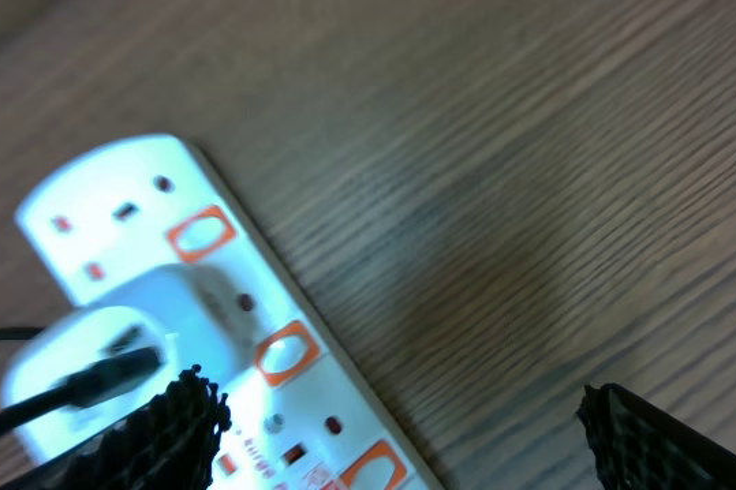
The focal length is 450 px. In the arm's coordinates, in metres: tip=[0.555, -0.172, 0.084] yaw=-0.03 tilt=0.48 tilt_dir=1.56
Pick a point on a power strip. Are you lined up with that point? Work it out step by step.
Power strip: at (150, 246)
Going straight down, the gripper lands at: (414, 336)
Error right in the picture ~ -0.098 m
Error up in the picture ~ 0.036 m
Picture right, in the arm's axes = (cos(yaw), sin(yaw)) = (cos(-0.03), sin(-0.03)) = (1.000, -0.030)
Picture up, in the arm's axes = (-sin(yaw), cos(yaw)) = (0.030, 1.000)
Move = error right * picture right + error up * picture up = -0.098 * (1.000, -0.030) + 0.036 * (0.030, 1.000) = (-0.097, 0.039) m
New position = tip + move = (0.555, -0.172) + (-0.097, 0.039) = (0.458, -0.133) m
Length of the move = sqrt((-0.097)**2 + 0.039**2) = 0.105 m
Lined up (within 0.02 m)? 0.105 >= 0.02, so no
